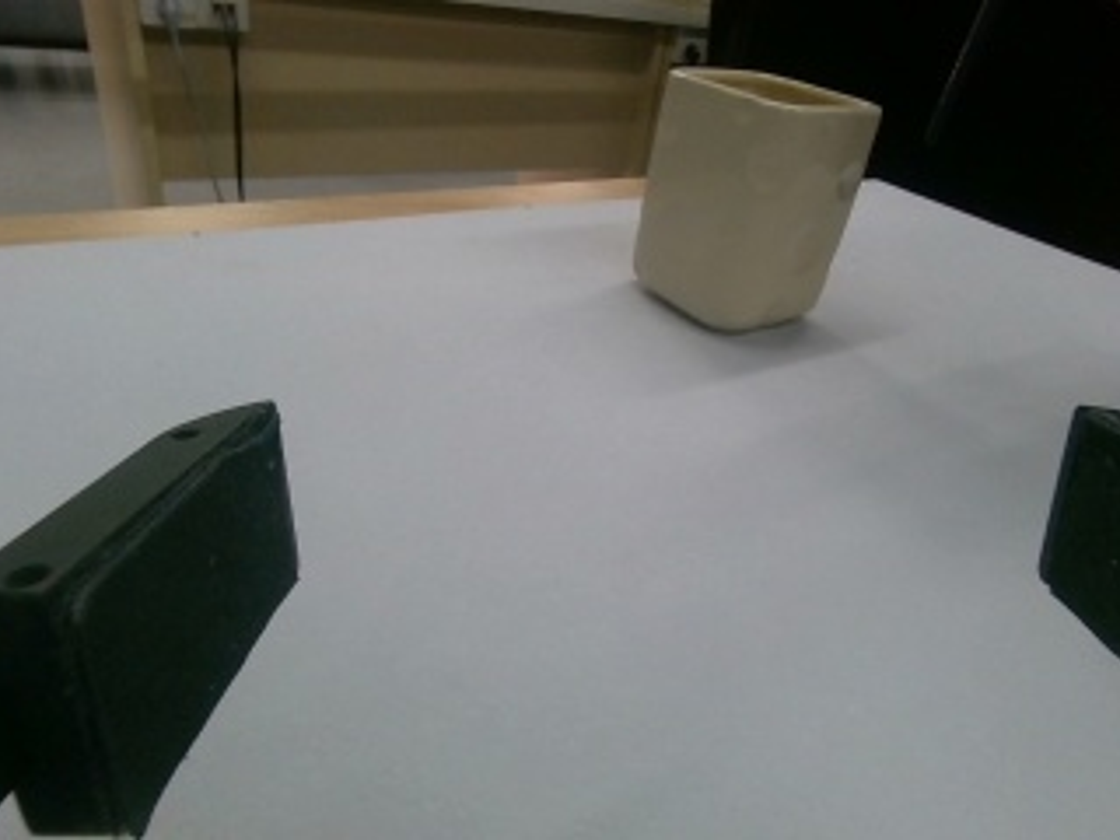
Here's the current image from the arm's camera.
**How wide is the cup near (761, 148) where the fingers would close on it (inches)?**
That'd be about 3.8 inches.

